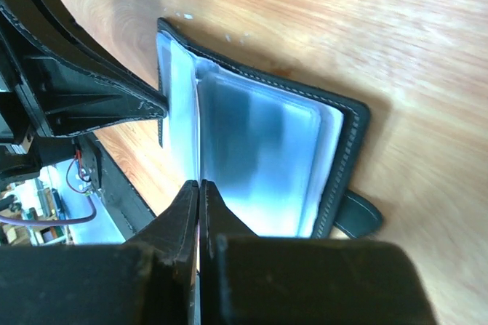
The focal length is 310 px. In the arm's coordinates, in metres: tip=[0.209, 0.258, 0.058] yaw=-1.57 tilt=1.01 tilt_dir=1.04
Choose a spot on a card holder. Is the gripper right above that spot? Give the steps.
Card holder: at (262, 134)
Going straight down, the gripper lands at: (244, 164)
Error right in the image: about 0.012 m
Error up in the image: about 0.022 m
Image right, in the arm's axes = (cos(yaw), sin(yaw)) = (cos(-1.57), sin(-1.57)) = (0.001, -1.000)
Image up, in the arm's axes = (-sin(yaw), cos(yaw)) = (1.000, 0.001)
Move = error right * image right + error up * image up = 0.012 * (0.001, -1.000) + 0.022 * (1.000, 0.001) = (0.022, -0.012) m
Target = tip + move = (0.209, 0.258) + (0.022, -0.012) = (0.231, 0.246) m
Distance to move = sqrt(0.022^2 + (-0.012)^2) = 0.025 m
Lined up (within 0.02 m)? 0.025 >= 0.02, so no
